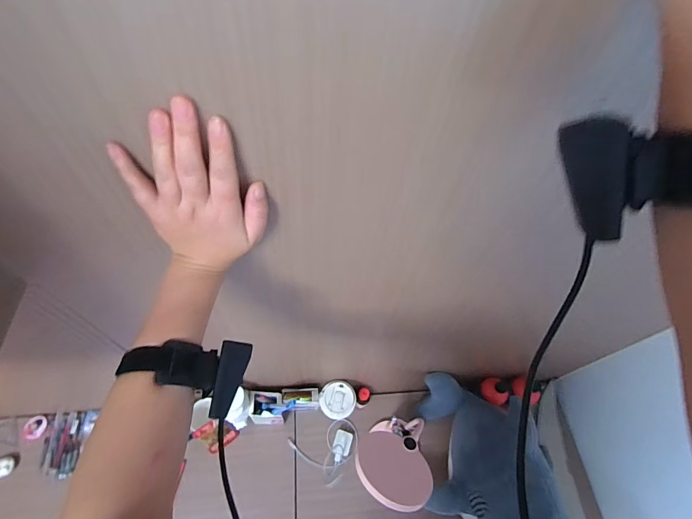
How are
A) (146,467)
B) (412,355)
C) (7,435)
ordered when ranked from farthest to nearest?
(7,435)
(412,355)
(146,467)

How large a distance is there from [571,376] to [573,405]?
0.085 meters

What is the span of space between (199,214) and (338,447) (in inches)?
33.87

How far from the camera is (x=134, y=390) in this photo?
28.4 centimetres

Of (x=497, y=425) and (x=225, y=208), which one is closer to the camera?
(x=225, y=208)

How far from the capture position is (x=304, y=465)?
957mm

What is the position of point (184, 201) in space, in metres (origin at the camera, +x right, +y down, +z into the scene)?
(-0.131, -0.047, 0.291)

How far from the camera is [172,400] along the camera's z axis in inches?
11.40

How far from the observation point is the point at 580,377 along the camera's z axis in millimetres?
1037

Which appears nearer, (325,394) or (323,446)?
(325,394)

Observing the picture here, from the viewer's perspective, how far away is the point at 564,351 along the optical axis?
3.526 feet

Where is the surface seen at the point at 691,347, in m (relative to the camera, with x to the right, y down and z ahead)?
(0.192, 0.049, 0.200)

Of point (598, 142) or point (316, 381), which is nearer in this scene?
point (598, 142)

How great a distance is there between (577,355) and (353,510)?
75.7 cm

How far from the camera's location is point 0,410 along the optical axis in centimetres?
88.9

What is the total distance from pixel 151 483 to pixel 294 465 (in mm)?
796

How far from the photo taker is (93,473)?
0.835ft

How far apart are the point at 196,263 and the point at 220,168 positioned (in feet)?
0.348

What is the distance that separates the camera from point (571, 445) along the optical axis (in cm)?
105.7

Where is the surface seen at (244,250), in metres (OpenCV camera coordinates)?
(-0.096, -0.008, 0.337)

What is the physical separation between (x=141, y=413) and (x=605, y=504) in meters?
1.214

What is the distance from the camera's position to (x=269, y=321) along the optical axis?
58.3 centimetres

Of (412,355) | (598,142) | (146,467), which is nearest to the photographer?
(598,142)
